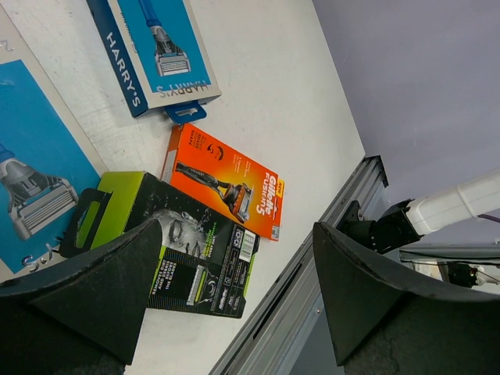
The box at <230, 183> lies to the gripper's left.
